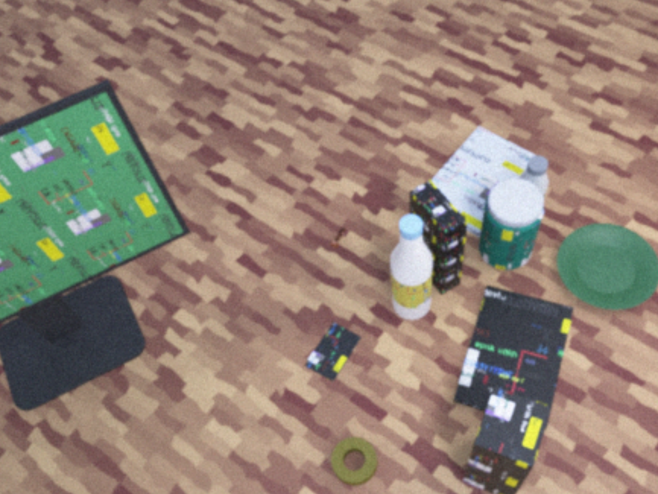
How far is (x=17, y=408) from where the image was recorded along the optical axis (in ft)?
3.50

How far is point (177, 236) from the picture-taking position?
103.8cm

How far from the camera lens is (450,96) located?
1304mm

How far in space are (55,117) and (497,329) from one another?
0.68 meters

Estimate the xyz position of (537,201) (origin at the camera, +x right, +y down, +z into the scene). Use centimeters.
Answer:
(30.7, -6.7, 99.2)

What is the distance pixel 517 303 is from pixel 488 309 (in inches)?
1.83

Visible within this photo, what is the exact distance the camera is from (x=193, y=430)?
101.5cm

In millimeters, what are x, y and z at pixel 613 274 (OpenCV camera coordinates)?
(454, 44, 1067)

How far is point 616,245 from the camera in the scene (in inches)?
42.96

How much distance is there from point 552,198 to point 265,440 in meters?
0.63

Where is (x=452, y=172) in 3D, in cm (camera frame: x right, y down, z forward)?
(21.7, -13.1, 119.4)

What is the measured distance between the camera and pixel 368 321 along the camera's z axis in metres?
1.08

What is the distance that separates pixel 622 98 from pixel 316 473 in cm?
87.5

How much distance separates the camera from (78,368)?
108.0 centimetres

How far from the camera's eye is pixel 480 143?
1220mm

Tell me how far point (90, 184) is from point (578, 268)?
743 millimetres

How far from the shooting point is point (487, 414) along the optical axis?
777 millimetres
